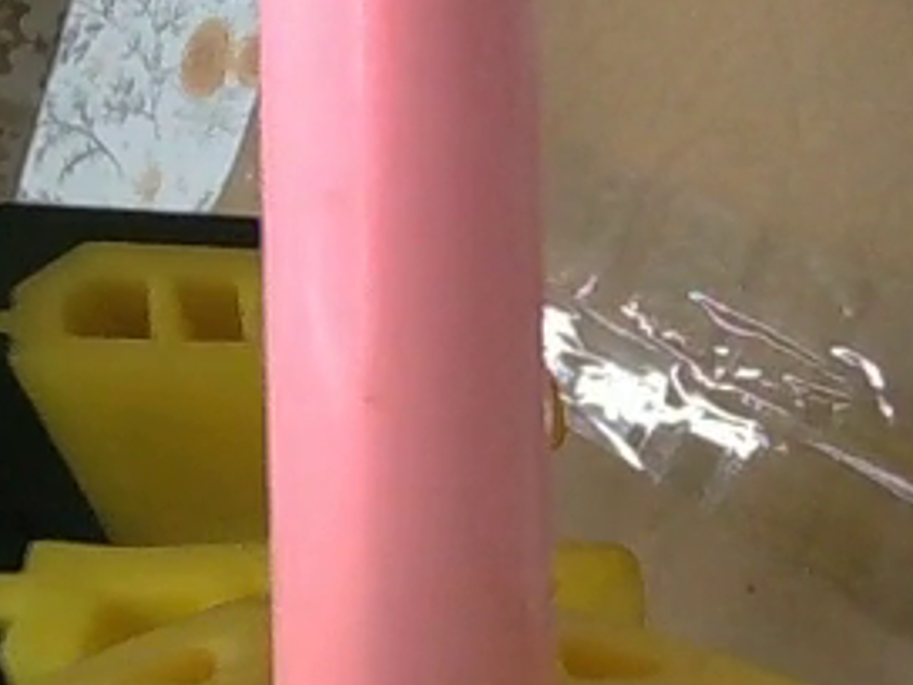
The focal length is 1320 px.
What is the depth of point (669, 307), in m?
0.216
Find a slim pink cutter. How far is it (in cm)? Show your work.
Location: (391, 28)
Endpoints: (262, 168), (537, 161)
Size in the image = √((537 - 262)² + (168 - 161)²) = 275 px
Actual size ≈ 1.3 cm
Distance from the camera = focal length × actual size / size in the image = 1320 × 1.3 / 275 = 6.2 cm
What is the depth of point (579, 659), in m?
0.080
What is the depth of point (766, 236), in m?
0.207
